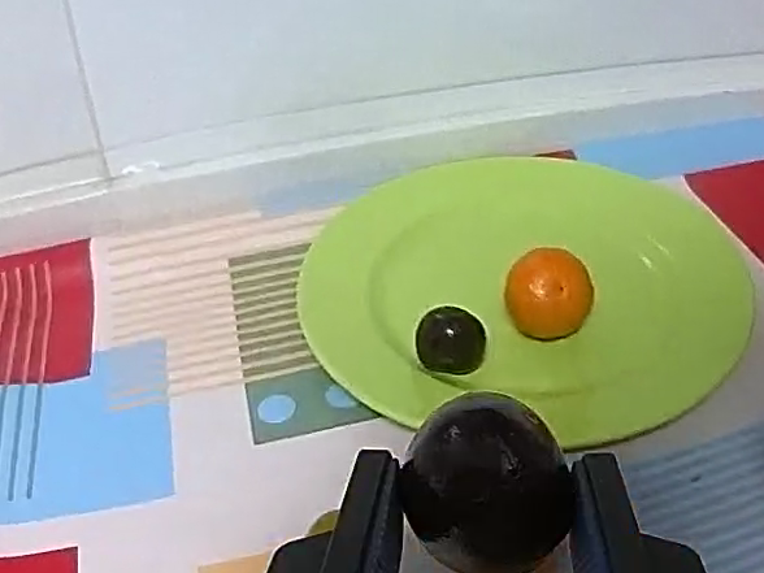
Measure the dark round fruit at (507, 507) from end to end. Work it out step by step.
Actual span ≈ 2.6 cm
Opposite edges: (424, 425), (552, 552)
Span in the image = sqrt((552 - 424)^2 + (552 - 425)^2) = 180 px
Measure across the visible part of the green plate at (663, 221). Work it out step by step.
Actual span ≈ 21.7 cm
Opposite edges: (300, 264), (751, 332)
Span in the image = sqrt((751 - 300)^2 + (332 - 264)^2) = 456 px
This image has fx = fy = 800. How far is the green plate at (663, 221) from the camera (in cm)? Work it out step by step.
Depth = focal length * actual span / span in the image = 800 * 21.7 / 456 = 38.1 cm
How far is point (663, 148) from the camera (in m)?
0.489
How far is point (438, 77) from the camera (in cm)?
44.8
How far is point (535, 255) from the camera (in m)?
0.354
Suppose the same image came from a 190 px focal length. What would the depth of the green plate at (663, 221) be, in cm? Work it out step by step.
Depth = focal length * actual span / span in the image = 190 * 21.7 / 456 = 9.0 cm
